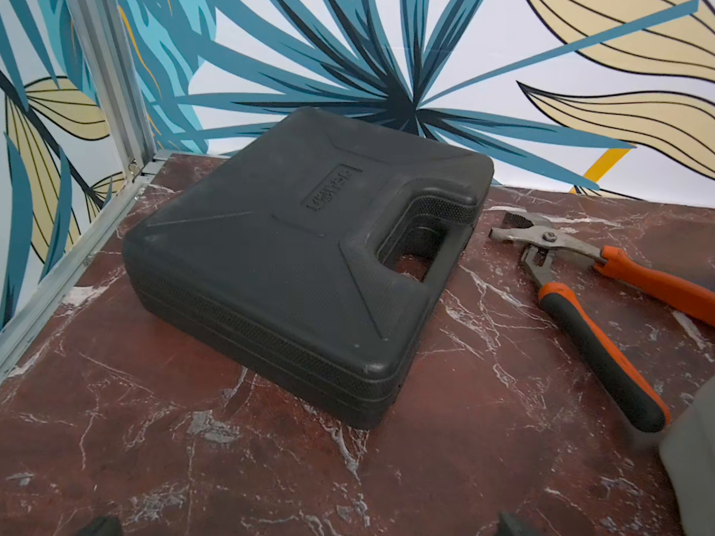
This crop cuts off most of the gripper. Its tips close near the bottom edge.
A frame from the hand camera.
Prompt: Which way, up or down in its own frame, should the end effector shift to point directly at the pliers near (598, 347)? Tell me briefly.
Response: Shift down.

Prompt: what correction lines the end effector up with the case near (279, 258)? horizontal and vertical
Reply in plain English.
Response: Needs 1.4 centimeters left and 1.3 centimeters up to point at the case near (279, 258).

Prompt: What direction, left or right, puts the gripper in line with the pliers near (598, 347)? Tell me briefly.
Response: The answer is right.

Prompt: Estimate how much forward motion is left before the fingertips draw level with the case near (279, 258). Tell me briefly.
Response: Something like 15.3 centimeters.

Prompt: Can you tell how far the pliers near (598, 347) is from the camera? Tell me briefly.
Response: That's 24.7 centimeters.

